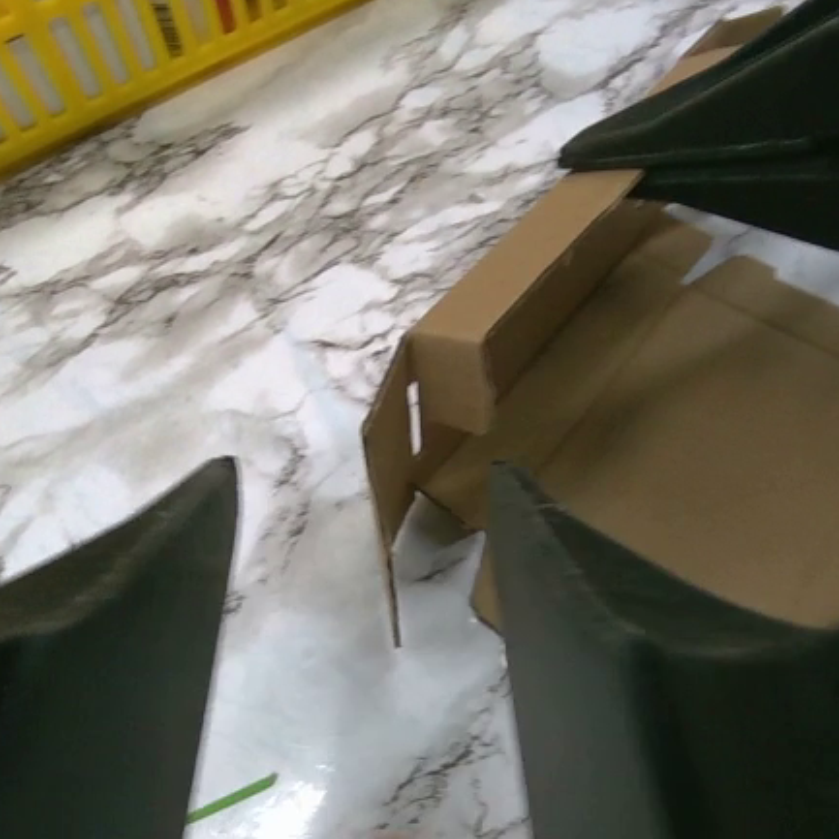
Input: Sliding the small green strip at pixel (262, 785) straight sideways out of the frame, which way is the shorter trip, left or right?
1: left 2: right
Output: 1
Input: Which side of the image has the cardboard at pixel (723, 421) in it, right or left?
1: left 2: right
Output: 2
